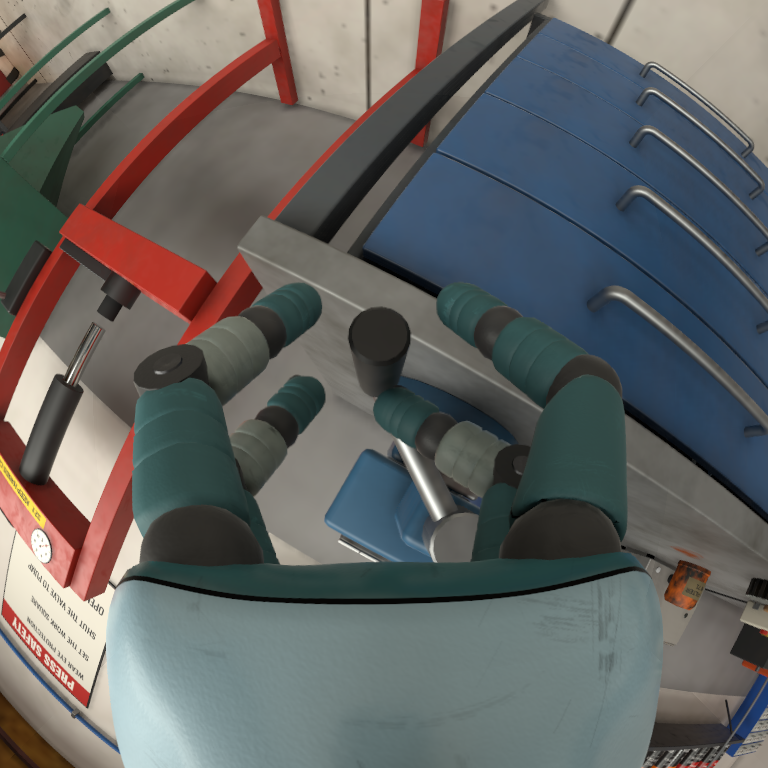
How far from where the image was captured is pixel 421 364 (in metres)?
0.288

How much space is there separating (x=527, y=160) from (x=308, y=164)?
1.020 meters

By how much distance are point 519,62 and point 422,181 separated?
0.990 ft

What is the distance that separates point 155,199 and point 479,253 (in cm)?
133.2

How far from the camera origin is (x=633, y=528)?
0.449 meters

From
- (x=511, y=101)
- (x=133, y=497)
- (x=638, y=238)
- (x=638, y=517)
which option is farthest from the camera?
(x=638, y=517)

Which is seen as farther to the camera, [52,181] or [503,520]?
[52,181]

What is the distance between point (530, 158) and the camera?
305mm

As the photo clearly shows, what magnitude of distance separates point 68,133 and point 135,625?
171.1 cm

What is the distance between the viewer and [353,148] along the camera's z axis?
0.298m

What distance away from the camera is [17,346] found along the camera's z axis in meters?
0.625

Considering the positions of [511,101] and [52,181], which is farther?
[52,181]

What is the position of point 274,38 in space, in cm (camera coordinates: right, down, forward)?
(-36.3, -114.7, 81.1)

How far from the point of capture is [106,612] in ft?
2.610

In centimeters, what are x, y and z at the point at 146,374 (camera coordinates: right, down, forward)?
(-5.2, -0.2, 7.0)

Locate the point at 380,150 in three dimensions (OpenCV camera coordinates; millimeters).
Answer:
(-3, -218, 298)

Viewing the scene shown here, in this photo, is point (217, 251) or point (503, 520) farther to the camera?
point (217, 251)

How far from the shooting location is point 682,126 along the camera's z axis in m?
0.344

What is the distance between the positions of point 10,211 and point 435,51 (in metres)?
1.323

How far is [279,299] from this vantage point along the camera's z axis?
10.1cm

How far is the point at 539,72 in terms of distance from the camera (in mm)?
342

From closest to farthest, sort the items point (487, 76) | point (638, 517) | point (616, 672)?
point (616, 672) < point (638, 517) < point (487, 76)

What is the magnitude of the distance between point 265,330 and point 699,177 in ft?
1.919
